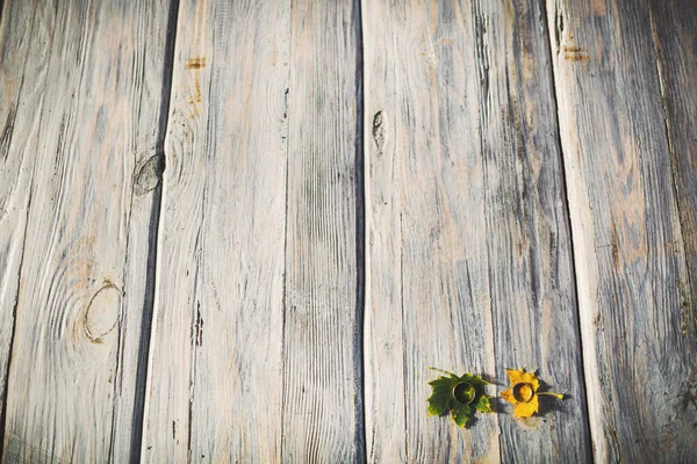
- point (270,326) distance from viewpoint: 53.3 centimeters.
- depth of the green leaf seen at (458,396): 50.8 centimeters.
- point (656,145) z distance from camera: 55.0 centimeters.
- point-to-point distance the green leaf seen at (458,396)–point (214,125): 36.1 centimeters.
